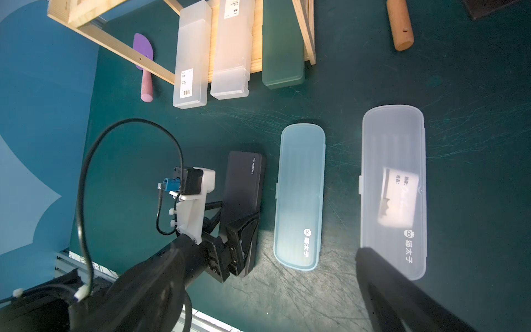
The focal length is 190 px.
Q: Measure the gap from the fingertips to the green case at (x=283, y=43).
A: About 31.7 cm
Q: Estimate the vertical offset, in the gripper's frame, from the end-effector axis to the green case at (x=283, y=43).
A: Up: 10.9 cm
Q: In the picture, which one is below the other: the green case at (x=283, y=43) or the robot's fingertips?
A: The robot's fingertips
